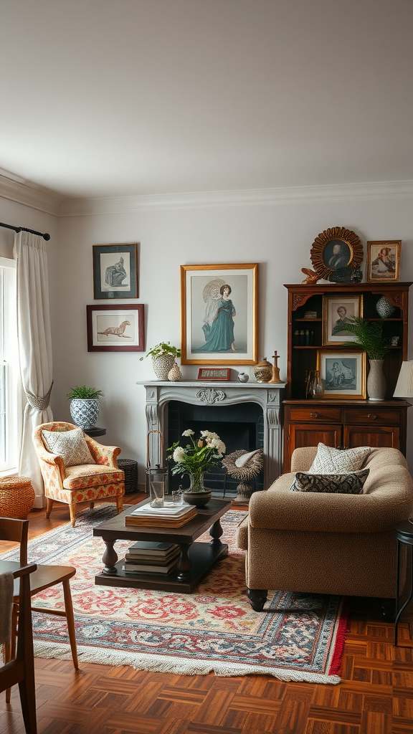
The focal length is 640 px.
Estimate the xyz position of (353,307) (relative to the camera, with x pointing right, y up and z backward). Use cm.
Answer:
(148, 61, -651)

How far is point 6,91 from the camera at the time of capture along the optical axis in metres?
4.16

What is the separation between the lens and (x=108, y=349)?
7.33 meters

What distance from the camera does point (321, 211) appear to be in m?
6.66

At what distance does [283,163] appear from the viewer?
5773mm

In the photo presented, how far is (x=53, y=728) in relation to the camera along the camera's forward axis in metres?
2.56

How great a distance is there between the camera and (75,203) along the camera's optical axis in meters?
7.34

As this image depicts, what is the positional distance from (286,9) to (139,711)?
3.29 m

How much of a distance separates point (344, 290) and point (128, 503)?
121 inches

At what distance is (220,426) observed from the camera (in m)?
7.08

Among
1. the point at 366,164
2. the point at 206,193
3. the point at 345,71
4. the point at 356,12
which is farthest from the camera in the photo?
the point at 206,193

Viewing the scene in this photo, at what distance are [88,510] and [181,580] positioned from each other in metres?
2.50

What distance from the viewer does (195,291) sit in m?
7.02

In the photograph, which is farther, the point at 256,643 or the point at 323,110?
the point at 323,110

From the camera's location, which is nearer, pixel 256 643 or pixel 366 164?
pixel 256 643

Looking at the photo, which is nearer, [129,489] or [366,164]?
[366,164]

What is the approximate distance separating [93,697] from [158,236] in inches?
205

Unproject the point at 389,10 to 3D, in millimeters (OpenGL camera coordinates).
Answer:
(904, 1759, -3174)

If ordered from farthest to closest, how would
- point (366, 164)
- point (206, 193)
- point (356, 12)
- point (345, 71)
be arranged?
point (206, 193), point (366, 164), point (345, 71), point (356, 12)

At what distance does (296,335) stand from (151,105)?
118 inches

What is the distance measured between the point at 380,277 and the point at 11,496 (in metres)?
4.10

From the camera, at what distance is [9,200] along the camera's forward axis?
6422mm

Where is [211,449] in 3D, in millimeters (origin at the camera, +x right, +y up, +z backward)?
(35, -611, -4793)
